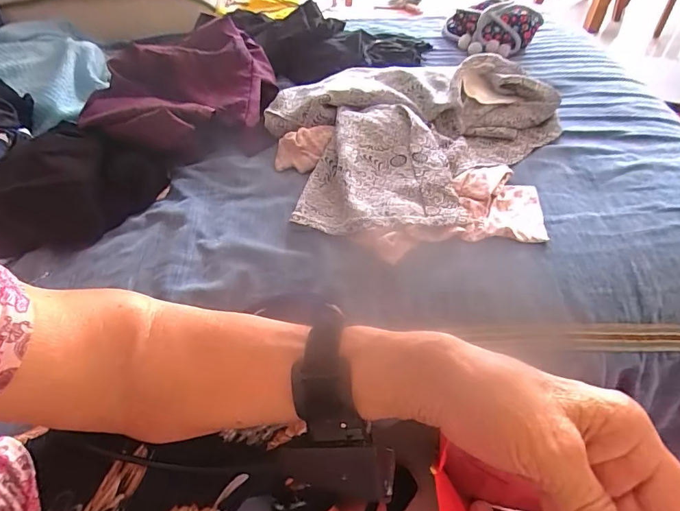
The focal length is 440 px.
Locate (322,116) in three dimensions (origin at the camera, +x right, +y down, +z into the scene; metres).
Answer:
(-0.027, -0.201, 0.644)

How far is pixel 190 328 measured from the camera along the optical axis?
0.286 metres

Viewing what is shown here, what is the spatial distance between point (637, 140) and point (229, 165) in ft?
1.982

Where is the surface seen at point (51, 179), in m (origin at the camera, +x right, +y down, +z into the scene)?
(-0.339, -0.089, 0.497)

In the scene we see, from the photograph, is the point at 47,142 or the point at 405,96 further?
the point at 405,96

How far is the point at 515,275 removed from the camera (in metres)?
0.493

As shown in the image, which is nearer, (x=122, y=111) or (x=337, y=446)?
(x=337, y=446)

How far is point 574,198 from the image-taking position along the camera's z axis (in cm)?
59.8

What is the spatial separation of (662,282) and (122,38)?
3.563ft

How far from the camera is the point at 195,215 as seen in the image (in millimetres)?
556

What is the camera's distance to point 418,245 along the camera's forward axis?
1.677ft

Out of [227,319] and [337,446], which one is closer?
[337,446]

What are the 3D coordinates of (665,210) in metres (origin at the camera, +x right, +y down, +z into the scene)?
(0.410, -0.056, 0.582)

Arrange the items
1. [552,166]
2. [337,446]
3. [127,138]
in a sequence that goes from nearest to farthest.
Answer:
[337,446], [127,138], [552,166]

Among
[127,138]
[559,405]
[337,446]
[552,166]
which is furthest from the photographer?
[552,166]

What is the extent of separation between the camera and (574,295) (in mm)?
495

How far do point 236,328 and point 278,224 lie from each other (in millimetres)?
275

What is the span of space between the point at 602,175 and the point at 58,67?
87.5 centimetres

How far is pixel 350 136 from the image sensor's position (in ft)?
1.969

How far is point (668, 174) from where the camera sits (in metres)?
0.629

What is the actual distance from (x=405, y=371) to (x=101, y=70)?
33.50 inches

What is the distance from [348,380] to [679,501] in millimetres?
158

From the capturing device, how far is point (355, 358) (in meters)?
0.257
